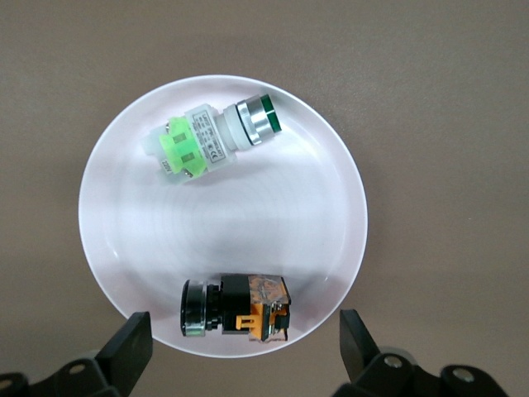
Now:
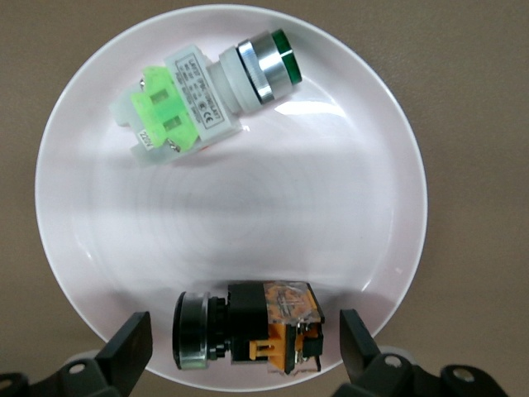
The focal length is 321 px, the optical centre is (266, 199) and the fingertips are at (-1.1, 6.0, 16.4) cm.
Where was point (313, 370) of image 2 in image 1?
[282, 340]
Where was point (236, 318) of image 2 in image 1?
[227, 299]
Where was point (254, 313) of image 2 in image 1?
[240, 296]
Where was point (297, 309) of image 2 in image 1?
[272, 294]
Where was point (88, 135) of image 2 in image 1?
[120, 158]
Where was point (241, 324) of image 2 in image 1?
[231, 304]
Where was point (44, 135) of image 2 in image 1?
[89, 158]
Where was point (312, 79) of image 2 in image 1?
[288, 127]
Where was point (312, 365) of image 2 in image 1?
[281, 336]
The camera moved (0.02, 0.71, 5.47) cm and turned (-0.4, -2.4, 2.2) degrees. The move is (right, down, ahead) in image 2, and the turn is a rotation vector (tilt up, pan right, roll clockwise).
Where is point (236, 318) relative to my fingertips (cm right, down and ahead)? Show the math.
Same point in image 1: (227, 299)
Lens distortion: small
Corrected for the turn = (227, 299) rotated by (0.4, 2.4, -2.2) degrees = (244, 297)
Parallax in y = 297 - 318 = -21 px
Pixels from centre = 297 - 199 = 98 px
Depth = (focal length · move down - pixels from centre · move ahead) / parallax = (321 · 0.71 - 98 · 5.47) / (-21) = (227.91 - 536.06) / (-21) = -308.15 / (-21) = 14.7 cm
Right of the camera = (x - centre x) · depth / focal length = (236 - 266) · 14.7 / 321 = -1.4 cm
Down from the camera = (y - centre y) · depth / focal length = (318 - 199) · 14.7 / 321 = 5.4 cm
Offset = (right, down, depth) - fingertips = (-1.4, 5.4, 14.7) - (-1.1, 6.0, 16.4) = (-0.3, -0.6, -1.7) cm
Would closing now pinch that exact spot? yes
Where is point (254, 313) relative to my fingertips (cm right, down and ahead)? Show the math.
Same point in image 1: (240, 296)
Lens distortion: small
Corrected for the turn = (240, 296) rotated by (0.4, 2.4, -2.2) degrees = (257, 294)
Parallax in y = 294 - 313 = -19 px
Pixels from centre = 294 - 199 = 95 px
Depth = (focal length · move down - pixels from centre · move ahead) / parallax = (321 · 0.71 - 95 · 5.47) / (-19) = (227.91 - 519.65) / (-19) = -291.74 / (-19) = 15.4 cm
Right of the camera = (x - centre x) · depth / focal length = (254 - 266) · 15.4 / 321 = -0.6 cm
Down from the camera = (y - centre y) · depth / focal length = (313 - 199) · 15.4 / 321 = 5.5 cm
Offset = (right, down, depth) - fingertips = (-0.6, 5.5, 15.4) - (-1.1, 6.0, 16.4) = (0.5, -0.5, -1.0) cm
Would closing now pinch that exact spot? yes
